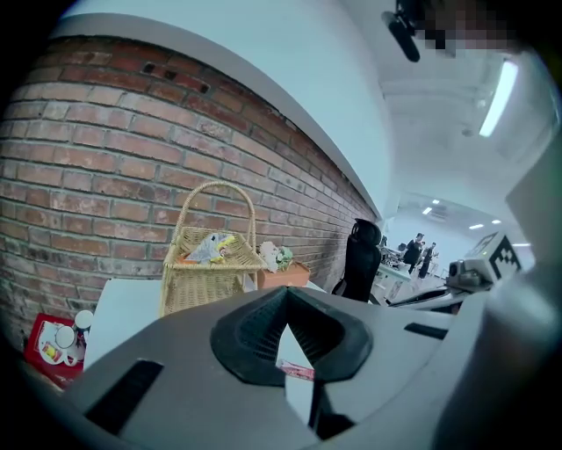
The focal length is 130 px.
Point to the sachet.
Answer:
(297,370)

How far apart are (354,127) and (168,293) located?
1077 mm

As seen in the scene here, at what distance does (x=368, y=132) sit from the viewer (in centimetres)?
77.3

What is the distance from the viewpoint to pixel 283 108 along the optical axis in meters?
0.389

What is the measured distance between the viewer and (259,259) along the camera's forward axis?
0.236m

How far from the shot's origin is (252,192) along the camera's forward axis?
48.6 cm

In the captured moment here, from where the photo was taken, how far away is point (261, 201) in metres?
0.523

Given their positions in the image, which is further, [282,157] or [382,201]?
[382,201]

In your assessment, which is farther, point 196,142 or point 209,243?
point 196,142

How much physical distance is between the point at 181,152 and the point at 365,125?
1.085 meters

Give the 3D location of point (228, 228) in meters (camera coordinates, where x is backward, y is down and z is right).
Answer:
(-0.458, 0.017, -0.199)

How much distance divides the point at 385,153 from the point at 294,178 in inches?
56.42

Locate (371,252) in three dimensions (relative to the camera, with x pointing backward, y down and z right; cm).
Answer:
(-74.5, 18.8, 56.3)

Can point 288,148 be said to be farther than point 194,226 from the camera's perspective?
Yes

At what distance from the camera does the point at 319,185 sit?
0.756 metres

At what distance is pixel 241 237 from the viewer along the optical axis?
1.125 ft

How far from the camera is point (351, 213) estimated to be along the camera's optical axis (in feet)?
4.134

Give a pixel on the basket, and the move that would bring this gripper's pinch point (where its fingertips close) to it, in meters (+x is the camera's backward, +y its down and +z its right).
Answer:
(208, 263), offset (-0.069, 0.007, -0.121)

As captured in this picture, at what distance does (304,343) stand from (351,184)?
1243mm
